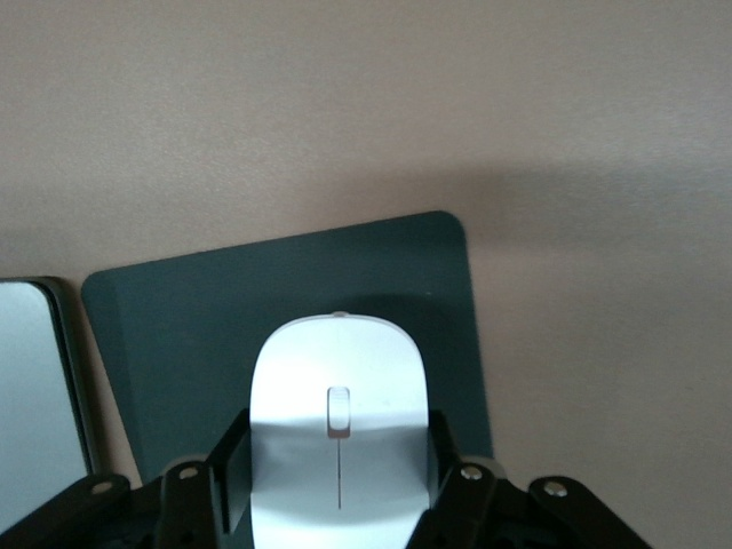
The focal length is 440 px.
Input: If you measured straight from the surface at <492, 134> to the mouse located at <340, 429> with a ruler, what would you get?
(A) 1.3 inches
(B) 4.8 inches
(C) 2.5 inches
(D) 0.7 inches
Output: (B)
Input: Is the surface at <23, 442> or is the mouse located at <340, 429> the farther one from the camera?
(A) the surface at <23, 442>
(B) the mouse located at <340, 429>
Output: (A)
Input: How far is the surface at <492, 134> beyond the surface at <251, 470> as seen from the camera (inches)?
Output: 1.0 inches
